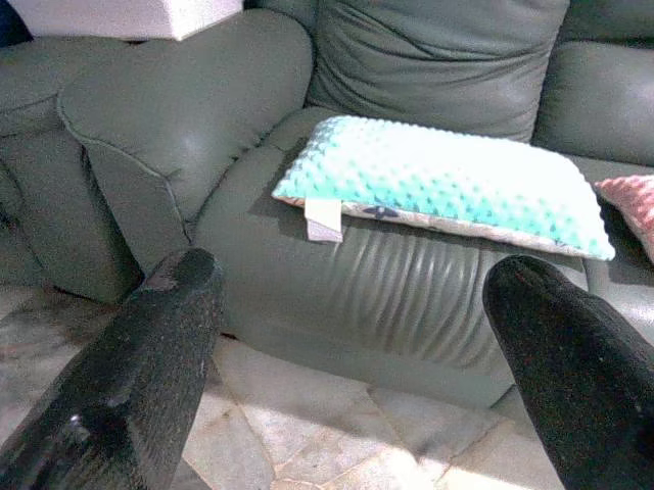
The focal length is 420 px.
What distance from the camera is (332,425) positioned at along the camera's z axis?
2.644 ft

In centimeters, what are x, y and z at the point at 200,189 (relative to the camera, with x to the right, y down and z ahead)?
(-18.6, -8.2, 57.4)

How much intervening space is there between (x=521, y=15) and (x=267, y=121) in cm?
53.6

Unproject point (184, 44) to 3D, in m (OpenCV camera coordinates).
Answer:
(-0.250, -0.340, 0.680)

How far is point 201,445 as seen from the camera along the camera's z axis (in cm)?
76.2

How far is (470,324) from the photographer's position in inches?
20.93

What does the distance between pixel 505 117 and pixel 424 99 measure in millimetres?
179

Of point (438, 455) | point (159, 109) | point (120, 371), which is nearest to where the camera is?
point (120, 371)

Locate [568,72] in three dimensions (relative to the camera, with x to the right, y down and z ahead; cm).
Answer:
(48.8, -36.6, 85.7)

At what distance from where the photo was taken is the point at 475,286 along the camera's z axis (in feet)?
1.728

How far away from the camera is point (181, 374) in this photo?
7.4 centimetres

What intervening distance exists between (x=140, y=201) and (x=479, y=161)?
48.7 centimetres

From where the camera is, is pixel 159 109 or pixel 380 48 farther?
pixel 380 48

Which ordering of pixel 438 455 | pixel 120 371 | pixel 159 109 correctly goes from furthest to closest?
pixel 438 455, pixel 159 109, pixel 120 371

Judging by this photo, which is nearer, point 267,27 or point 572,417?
point 572,417

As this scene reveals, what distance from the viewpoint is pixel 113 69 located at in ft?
1.976

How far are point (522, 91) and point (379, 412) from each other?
72.8cm

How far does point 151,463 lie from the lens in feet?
0.213

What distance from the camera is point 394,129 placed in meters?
0.612

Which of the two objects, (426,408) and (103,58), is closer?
(103,58)

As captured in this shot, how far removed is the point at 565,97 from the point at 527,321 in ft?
3.130

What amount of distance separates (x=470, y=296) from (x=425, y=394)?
0.333 meters

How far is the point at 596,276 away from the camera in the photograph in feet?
1.750
